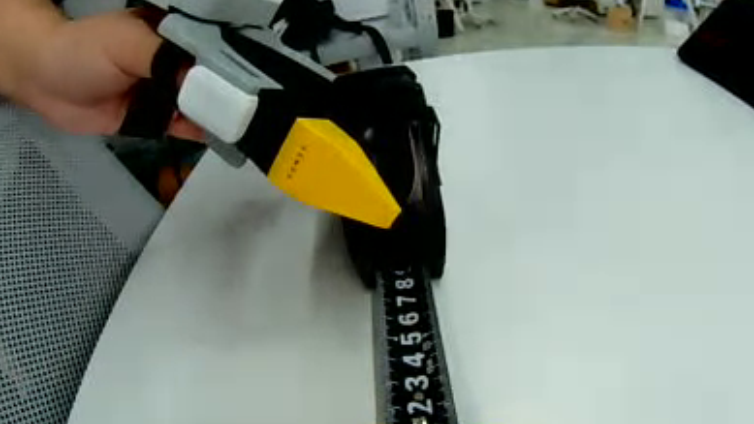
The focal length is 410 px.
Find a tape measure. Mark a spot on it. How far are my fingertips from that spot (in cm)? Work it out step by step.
Where the fingertips would meet: pixel (440, 417), depth ~ 12.5 cm
Tape measure: pixel (411, 370), depth ~ 13.5 cm
Ahead = object depth - fingertip depth = 13.5 - 12.5 = 1.0 cm
Right of the fingertips ~ -1.0 cm
Down from the fingertips ~ -1.4 cm
Straight-line distance = sqrt(ahead**2 + right**2 + down**2) = sqrt(1.0**2 + (-1.0)**2 + (-1.4)**2) = 2.0 cm
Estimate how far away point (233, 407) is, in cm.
14.5
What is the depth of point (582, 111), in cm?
32.1
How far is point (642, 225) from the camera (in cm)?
20.3
